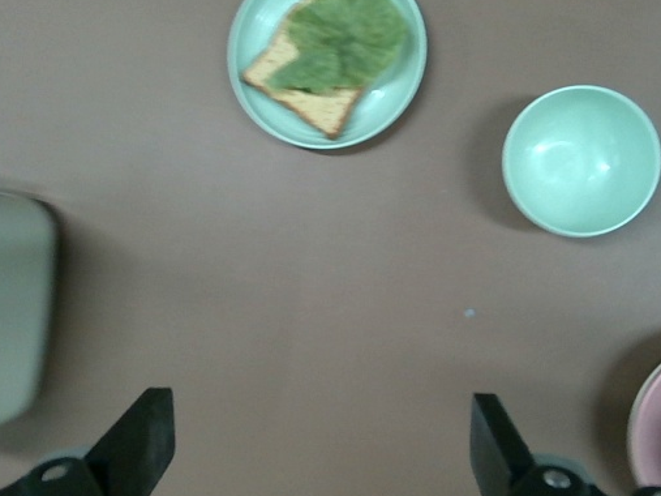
Operator: depth from camera for pixel [142, 304]
Give it in centimeters. Digits only.
Robot: 56
Operator: Is the camera more than 100 centimeters away from pixel [327, 182]?
Robot: No
Operator: In three-dimensional space, how far apart are pixel [327, 182] and pixel [142, 304]? Give it in centimeters. Digits only.
Robot: 24
Operator: Tell me if pixel [287, 450] is nearer to the camera than 20 centimeters.
Robot: No
Operator: What's the depth of pixel [454, 17] in this frame? Give it in centimeters. Digits only.
Robot: 50
